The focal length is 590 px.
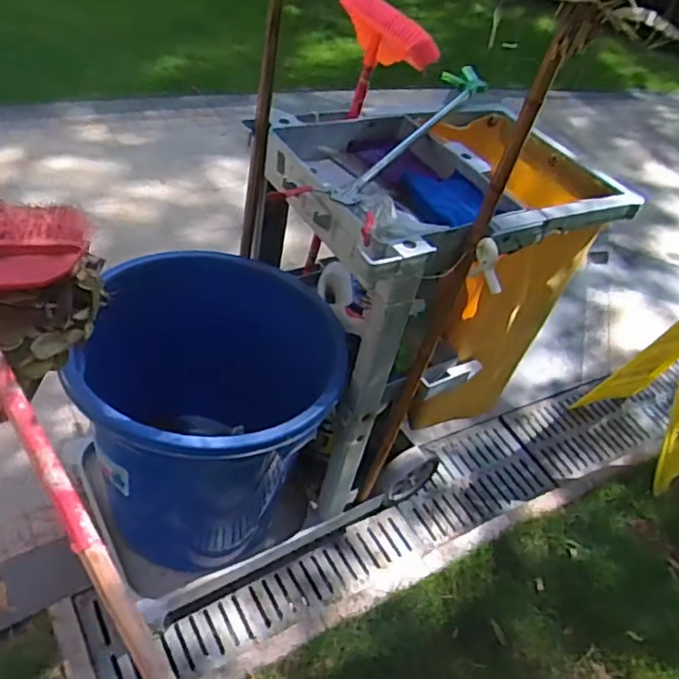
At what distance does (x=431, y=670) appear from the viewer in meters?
1.327

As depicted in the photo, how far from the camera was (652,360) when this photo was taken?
5.678ft

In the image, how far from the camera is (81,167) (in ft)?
8.421

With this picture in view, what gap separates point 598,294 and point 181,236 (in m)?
1.665

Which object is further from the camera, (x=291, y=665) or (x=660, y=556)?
(x=660, y=556)

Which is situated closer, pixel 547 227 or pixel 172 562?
pixel 547 227

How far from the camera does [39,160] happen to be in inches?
99.31

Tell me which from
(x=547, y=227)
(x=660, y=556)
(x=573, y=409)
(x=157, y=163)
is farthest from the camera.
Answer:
(x=157, y=163)

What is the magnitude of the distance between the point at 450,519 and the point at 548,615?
0.344m

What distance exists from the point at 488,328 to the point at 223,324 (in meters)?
0.571

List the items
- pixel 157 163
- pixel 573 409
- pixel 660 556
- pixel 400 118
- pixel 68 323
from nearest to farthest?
1. pixel 68 323
2. pixel 400 118
3. pixel 660 556
4. pixel 573 409
5. pixel 157 163

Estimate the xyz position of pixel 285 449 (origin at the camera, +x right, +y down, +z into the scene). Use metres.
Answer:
(-0.089, 0.180, 0.970)

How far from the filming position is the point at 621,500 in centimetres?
174.1

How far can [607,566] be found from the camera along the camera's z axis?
153.6cm

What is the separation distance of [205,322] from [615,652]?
1199 mm

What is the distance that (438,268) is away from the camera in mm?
995

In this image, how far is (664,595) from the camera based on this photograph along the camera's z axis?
5.116 feet

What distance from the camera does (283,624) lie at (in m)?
1.377

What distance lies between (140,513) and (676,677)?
126.4 cm

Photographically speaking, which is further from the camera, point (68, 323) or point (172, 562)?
point (172, 562)

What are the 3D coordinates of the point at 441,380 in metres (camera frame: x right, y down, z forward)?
(0.219, 0.089, 1.275)

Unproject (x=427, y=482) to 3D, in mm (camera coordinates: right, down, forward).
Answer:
(252, 409, 1696)

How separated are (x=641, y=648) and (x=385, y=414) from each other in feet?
2.633
